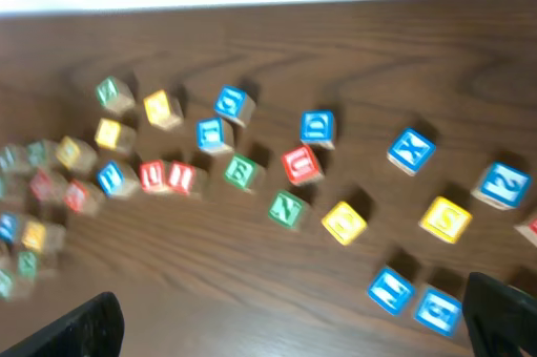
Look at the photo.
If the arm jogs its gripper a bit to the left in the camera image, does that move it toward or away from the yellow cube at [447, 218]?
Away from
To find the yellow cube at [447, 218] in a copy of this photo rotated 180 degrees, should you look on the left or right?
Left
